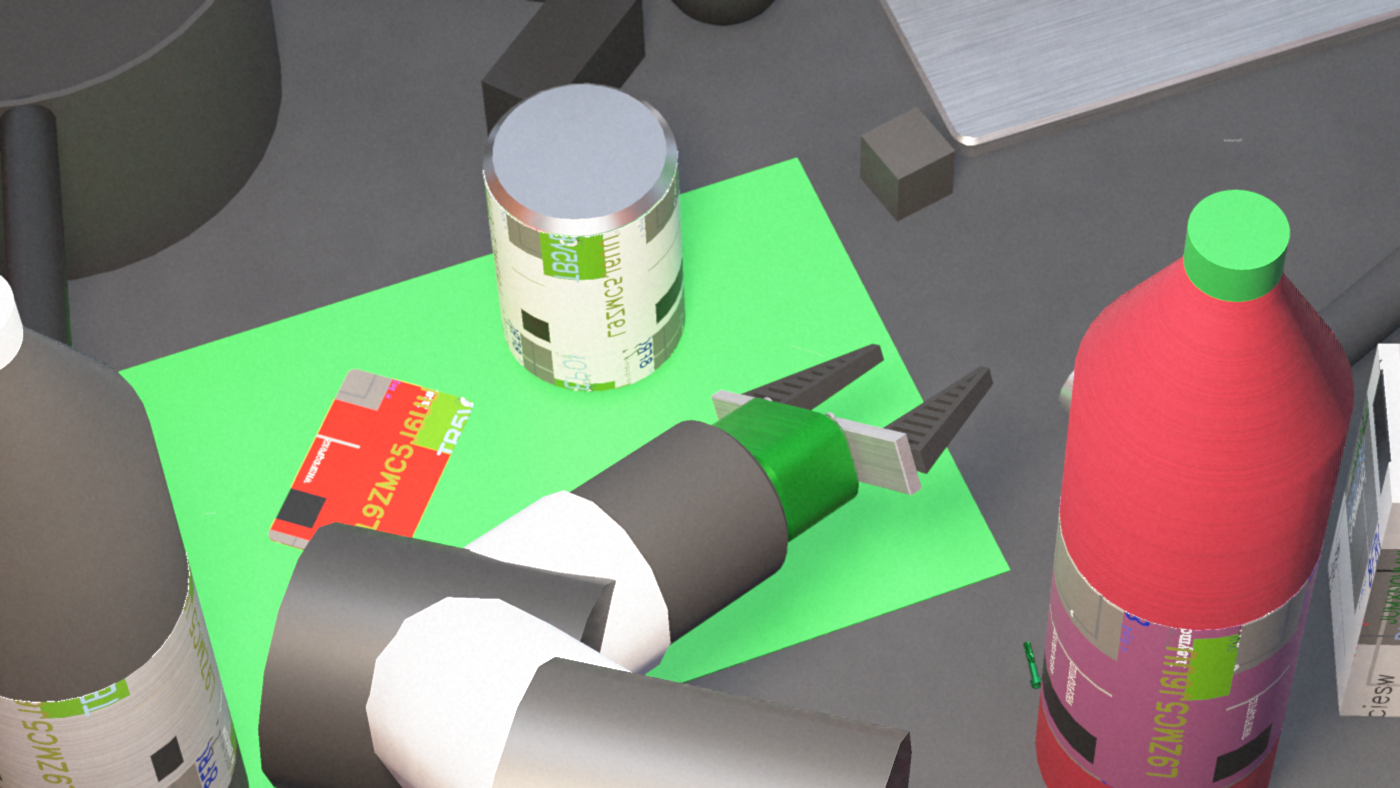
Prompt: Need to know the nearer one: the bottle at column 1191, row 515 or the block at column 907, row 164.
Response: The bottle

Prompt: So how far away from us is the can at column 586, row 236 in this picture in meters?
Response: ~1.29 meters

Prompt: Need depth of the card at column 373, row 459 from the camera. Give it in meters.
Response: ~1.36 meters

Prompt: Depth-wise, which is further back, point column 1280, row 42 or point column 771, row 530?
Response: Point column 1280, row 42

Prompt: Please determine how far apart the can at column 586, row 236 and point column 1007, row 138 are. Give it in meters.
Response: ~0.23 meters

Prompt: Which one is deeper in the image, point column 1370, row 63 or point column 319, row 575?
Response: Point column 1370, row 63

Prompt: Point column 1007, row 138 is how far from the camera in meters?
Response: ~1.44 meters

